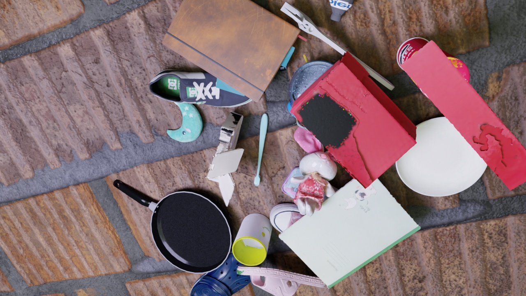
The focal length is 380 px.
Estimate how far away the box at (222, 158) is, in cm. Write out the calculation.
Opposite edges: (242, 115), (222, 197)
Physical span across the view ≈ 17.9 cm
Apparent span = sqrt((242 - 222)^2 + (197 - 115)^2) = 84 px
Depth = focal length * physical span / apparent span = 380 * 17.9 / 84 = 81.0 cm
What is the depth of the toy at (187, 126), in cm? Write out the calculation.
Opposite edges: (184, 103), (184, 142)
Physical span across the view ≈ 9.2 cm
Apparent span = 142 - 103 = 39 px
Depth = focal length * physical span / apparent span = 380 * 9.2 / 39 = 89.6 cm
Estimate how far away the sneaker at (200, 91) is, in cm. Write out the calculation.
Opposite edges: (149, 88), (251, 99)
Physical span across the view ≈ 22.0 cm
Apparent span = sqrt((251 - 149)^2 + (99 - 88)^2) = 103 px
Depth = focal length * physical span / apparent span = 380 * 22.0 / 103 = 81.2 cm
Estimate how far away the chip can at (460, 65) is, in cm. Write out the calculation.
Opposite edges: (396, 54), (468, 68)
Physical span across the view ≈ 12.5 cm
Apparent span = sqrt((468 - 396)^2 + (68 - 54)^2) = 73 px
Depth = focal length * physical span / apparent span = 380 * 12.5 / 73 = 65.1 cm
